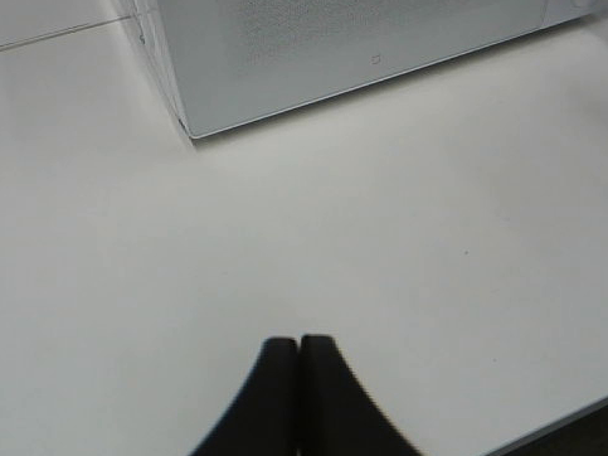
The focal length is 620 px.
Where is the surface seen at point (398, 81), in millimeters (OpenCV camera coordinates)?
(87, -135, 572)

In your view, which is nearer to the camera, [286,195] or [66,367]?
[66,367]

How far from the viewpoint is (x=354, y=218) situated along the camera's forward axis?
469mm

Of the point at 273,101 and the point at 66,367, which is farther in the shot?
the point at 273,101

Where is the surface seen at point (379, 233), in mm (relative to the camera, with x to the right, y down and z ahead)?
(56, 4, 459)

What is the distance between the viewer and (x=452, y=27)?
0.539 metres

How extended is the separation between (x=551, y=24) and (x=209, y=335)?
435 millimetres

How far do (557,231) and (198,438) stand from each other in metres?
0.284

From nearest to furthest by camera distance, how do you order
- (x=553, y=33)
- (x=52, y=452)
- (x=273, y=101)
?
1. (x=52, y=452)
2. (x=273, y=101)
3. (x=553, y=33)

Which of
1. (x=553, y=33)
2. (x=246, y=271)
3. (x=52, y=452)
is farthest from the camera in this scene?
(x=553, y=33)

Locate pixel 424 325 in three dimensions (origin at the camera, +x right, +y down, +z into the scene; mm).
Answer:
(79, 63, 407)

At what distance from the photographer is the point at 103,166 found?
52.3 centimetres

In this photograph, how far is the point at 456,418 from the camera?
367 mm

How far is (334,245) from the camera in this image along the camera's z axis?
45.5cm

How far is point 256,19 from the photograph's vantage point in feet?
1.469

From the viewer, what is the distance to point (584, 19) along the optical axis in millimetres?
617

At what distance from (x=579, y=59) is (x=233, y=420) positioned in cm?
58.5

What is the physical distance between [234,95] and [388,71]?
14.3cm

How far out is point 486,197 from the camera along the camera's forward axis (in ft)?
1.559

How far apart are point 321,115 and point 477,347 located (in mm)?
250

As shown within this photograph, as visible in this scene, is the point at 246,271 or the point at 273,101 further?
the point at 273,101

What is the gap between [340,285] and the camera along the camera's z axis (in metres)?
0.431

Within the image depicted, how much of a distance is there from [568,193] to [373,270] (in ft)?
0.539
